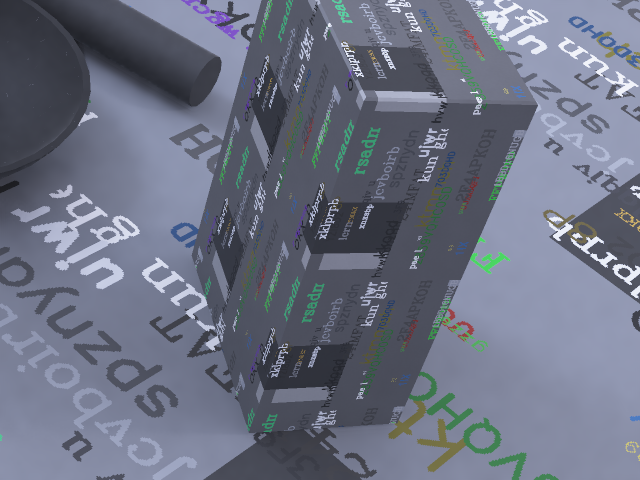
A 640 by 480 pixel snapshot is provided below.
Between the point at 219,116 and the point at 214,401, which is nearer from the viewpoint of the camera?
the point at 214,401

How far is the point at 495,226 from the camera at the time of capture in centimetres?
65.0

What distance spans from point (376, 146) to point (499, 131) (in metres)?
0.040

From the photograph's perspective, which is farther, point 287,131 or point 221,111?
point 221,111

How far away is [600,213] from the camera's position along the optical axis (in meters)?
0.677

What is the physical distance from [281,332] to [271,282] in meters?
0.019

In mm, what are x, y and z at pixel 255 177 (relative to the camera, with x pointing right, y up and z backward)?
(-22, 22, -515)

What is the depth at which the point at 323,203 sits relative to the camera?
18.02 inches

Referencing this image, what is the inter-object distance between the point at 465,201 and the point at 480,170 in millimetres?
13

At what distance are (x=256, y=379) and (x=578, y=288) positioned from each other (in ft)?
0.585

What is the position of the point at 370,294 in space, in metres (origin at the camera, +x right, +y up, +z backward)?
(0.017, -0.018, -0.490)

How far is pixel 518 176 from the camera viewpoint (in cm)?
68.1

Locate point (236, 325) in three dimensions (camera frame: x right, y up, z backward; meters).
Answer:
(-0.030, -0.031, -0.536)

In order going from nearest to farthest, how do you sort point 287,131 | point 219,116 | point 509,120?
point 509,120 → point 287,131 → point 219,116

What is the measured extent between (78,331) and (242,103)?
0.337 feet

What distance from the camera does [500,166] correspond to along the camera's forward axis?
0.465 meters

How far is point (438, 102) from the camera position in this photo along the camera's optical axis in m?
0.438

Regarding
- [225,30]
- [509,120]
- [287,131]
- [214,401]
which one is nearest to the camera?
[509,120]

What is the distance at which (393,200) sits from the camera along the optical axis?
1.514ft

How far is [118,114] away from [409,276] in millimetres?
201

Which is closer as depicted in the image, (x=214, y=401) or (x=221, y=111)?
(x=214, y=401)

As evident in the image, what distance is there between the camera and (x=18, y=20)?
2.069ft

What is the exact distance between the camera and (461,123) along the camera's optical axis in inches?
17.57
